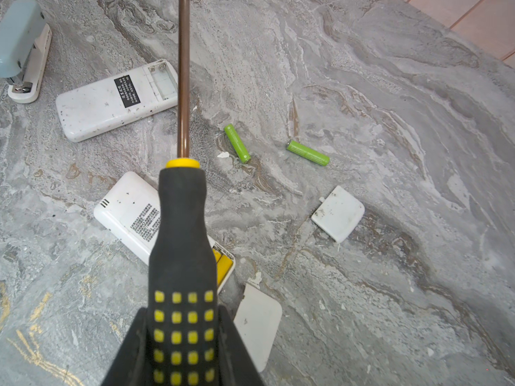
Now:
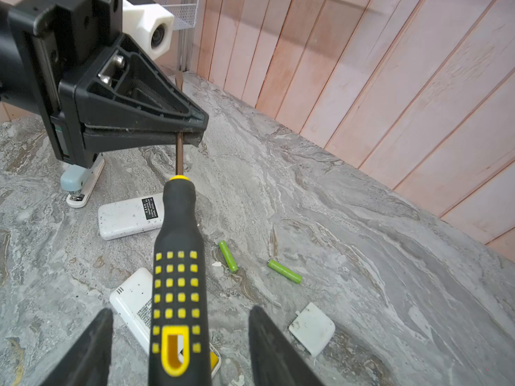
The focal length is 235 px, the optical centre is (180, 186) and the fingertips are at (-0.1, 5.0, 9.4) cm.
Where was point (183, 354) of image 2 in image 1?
out of view
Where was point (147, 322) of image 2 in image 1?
[145, 236]
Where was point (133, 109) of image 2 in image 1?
out of view
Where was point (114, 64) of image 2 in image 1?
out of view
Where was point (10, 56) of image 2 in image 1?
out of view
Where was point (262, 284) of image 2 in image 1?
[280, 172]
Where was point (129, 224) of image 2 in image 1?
[102, 117]
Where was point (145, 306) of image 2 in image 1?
[140, 217]
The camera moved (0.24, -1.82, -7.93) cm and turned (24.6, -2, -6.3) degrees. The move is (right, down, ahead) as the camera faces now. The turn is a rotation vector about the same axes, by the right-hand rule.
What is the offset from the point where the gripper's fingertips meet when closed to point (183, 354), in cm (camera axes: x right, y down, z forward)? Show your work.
In image 1: out of view, so can't triangulate
Estimated depth ≈ 8.7 cm
Right of the camera ≈ 0.1 cm
Down from the camera ≈ 5.8 cm
From the fingertips = (right, down, depth) − fingertips = (0.1, 5.8, 8.7) − (-0.1, 5.0, 9.4) = (0.2, 0.8, -0.7) cm
Between the fingers? yes
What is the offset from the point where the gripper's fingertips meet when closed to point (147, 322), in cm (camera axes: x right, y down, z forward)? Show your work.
In image 1: (145, 236)
Lens distortion: small, but non-square pixels can throw off triangulation
Estimated depth ≈ 24.8 cm
Right of the camera ≈ -3.4 cm
Down from the camera ≈ 13.6 cm
From the fingertips = (right, down, depth) − fingertips = (-3.4, 13.6, 24.8) − (-0.1, 5.0, 9.4) = (-3.3, 8.6, 15.4) cm
Between the fingers? no
